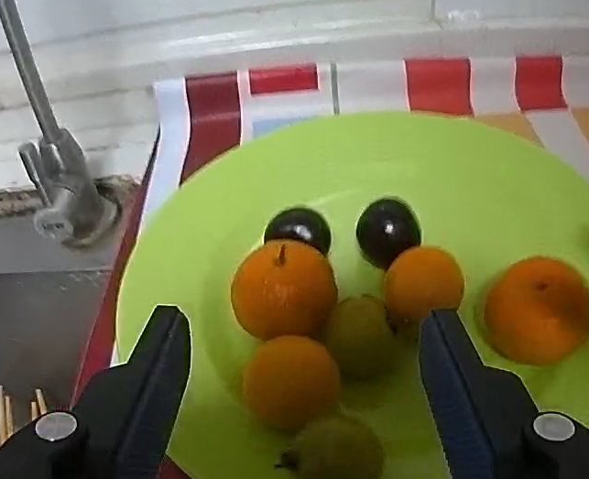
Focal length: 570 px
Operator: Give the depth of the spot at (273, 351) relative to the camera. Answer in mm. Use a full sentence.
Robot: The spot at (273, 351) lies at roughly 183 millimetres from the camera.
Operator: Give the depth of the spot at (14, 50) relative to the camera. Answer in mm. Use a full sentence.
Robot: The spot at (14, 50) lies at roughly 230 millimetres from the camera.
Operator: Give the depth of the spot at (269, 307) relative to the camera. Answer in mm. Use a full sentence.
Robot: The spot at (269, 307) lies at roughly 200 millimetres from the camera.
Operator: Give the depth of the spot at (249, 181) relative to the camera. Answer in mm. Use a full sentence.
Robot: The spot at (249, 181) lies at roughly 273 millimetres from the camera.
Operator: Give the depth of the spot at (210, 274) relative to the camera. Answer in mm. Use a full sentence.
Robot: The spot at (210, 274) lies at roughly 240 millimetres from the camera.
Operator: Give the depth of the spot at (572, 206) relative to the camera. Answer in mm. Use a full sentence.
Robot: The spot at (572, 206) lies at roughly 237 millimetres from the camera.
